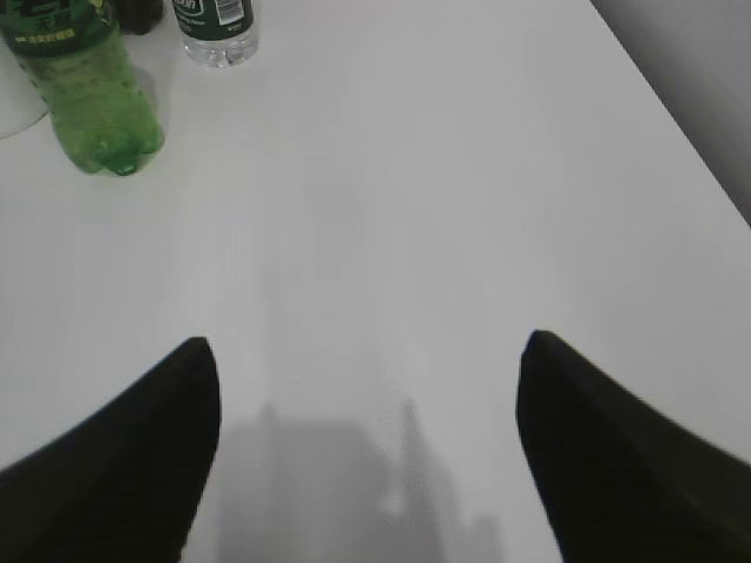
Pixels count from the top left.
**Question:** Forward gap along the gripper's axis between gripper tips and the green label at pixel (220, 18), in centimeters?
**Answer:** About 33.1 centimeters.

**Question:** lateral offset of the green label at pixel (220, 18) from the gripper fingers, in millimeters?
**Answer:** Left by 97 millimeters.

